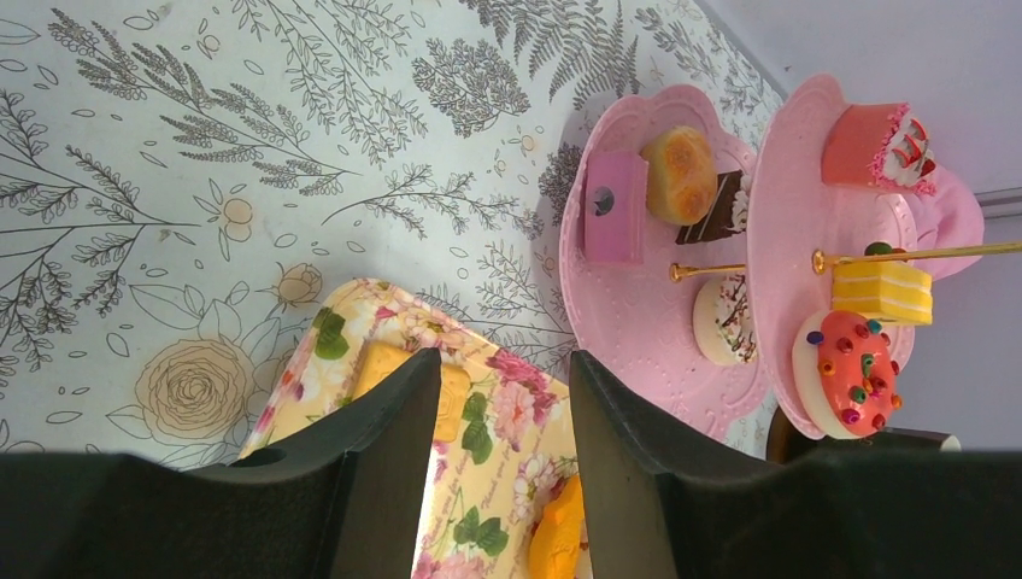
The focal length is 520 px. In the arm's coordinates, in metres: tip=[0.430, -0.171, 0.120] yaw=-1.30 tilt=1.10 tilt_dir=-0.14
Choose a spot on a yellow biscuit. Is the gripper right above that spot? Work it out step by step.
Yellow biscuit: pixel (385, 356)
Going straight down, the gripper lands at: (359, 350)
Offset right in the image ≈ 0.008 m
Offset up in the image ≈ -0.002 m
Image right, in the arm's axes = (cos(yaw), sin(yaw)) = (cos(-1.30), sin(-1.30)) = (0.267, -0.964)
Image up, in the arm's axes = (-sin(yaw), cos(yaw)) = (0.964, 0.267)
Move = offset right × image right + offset up × image up = 0.008 × (0.267, -0.964) + (-0.002) × (0.964, 0.267) = (0.000, -0.008) m
Target = tip + move = (0.430, -0.171) + (0.000, -0.008) = (0.430, -0.179) m
Length of the move = √(0.000² + (-0.008)²) = 0.008 m
Lined up (within 0.02 m)? 0.008 < 0.02, so yes
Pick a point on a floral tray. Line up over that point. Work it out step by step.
Floral tray: pixel (501, 469)
Going straight down, the gripper lands at: (359, 350)
Offset right in the image ≈ 0.081 m
Offset up in the image ≈ -0.065 m
Image right, in the arm's axes = (cos(yaw), sin(yaw)) = (cos(-1.30), sin(-1.30)) = (0.267, -0.964)
Image up, in the arm's axes = (-sin(yaw), cos(yaw)) = (0.964, 0.267)
Move = offset right × image right + offset up × image up = 0.081 × (0.267, -0.964) + (-0.065) × (0.964, 0.267) = (-0.041, -0.095) m
Target = tip + move = (0.430, -0.171) + (-0.041, -0.095) = (0.389, -0.266) m
Length of the move = √((-0.041)² + (-0.095)²) = 0.103 m
Lined up before moving (within 0.02 m)? 0.103 ≥ 0.02, so no
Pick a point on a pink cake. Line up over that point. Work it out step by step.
Pink cake: pixel (877, 156)
Going straight down, the gripper lands at: (359, 350)
Offset right in the image ≈ 0.232 m
Offset up in the image ≈ 0.106 m
Image right, in the arm's axes = (cos(yaw), sin(yaw)) = (cos(-1.30), sin(-1.30)) = (0.267, -0.964)
Image up, in the arm's axes = (-sin(yaw), cos(yaw)) = (0.964, 0.267)
Move = offset right × image right + offset up × image up = 0.232 × (0.267, -0.964) + 0.106 × (0.964, 0.267) = (0.164, -0.195) m
Target = tip + move = (0.430, -0.171) + (0.164, -0.195) = (0.594, -0.366) m
Length of the move = √(0.164² + (-0.195)²) = 0.255 m
Lined up before moving (within 0.02 m)? 0.255 ≥ 0.02, so no
